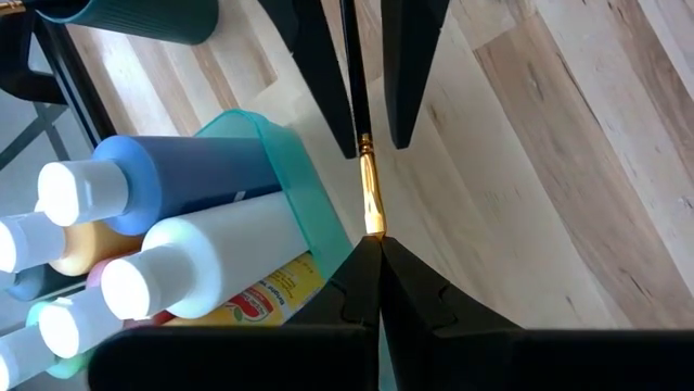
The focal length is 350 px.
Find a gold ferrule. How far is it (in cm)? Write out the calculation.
Position in the image: (374, 211)
Edge pixels: (363, 135), (377, 236)
Size in the image = sqrt((377 - 363)**2 + (236 - 135)**2) = 102 px
Actual size ~ 3.2 cm
Distance from the camera = focal length * actual size / size in the image = 350 * 3.2 / 102 = 11.0 cm
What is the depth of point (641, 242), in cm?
21.7
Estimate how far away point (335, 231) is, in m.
0.266
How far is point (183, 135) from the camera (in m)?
0.326
